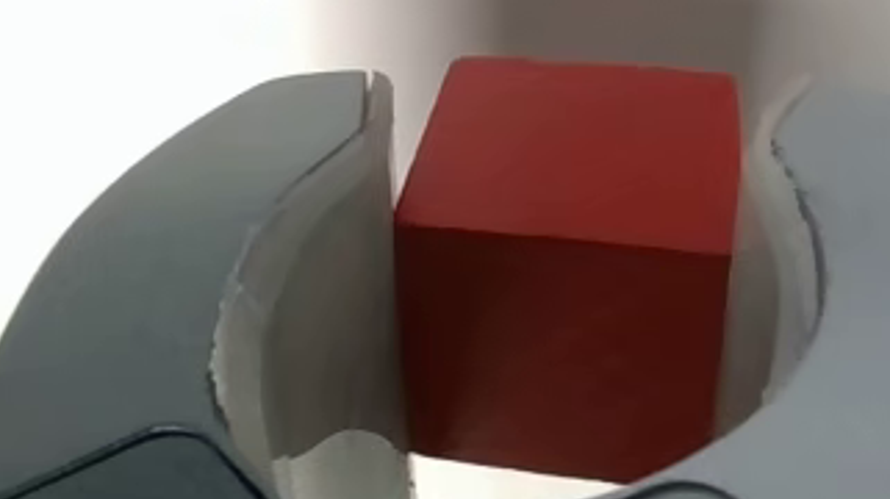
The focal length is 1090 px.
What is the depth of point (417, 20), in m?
0.20
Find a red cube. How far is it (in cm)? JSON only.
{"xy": [566, 259], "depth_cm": 11.7}
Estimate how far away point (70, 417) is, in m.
0.08
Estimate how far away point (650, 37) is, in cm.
19.8
